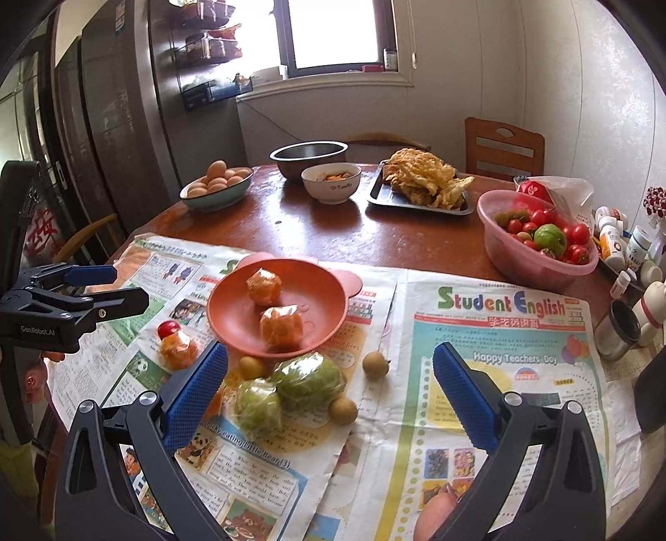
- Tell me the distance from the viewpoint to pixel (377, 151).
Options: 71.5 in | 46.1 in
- 46.1 in
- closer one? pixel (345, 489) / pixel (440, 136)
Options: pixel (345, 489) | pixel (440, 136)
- pixel (345, 489)
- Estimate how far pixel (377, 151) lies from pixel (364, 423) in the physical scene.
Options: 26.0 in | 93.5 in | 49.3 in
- 49.3 in
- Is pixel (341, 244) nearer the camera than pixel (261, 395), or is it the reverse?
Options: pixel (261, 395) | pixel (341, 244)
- pixel (261, 395)
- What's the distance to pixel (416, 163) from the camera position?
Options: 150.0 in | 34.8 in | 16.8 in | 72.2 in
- 16.8 in
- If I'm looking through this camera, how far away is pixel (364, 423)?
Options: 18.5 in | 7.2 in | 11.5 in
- 7.2 in
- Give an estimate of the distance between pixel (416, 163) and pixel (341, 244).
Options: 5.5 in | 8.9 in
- 8.9 in
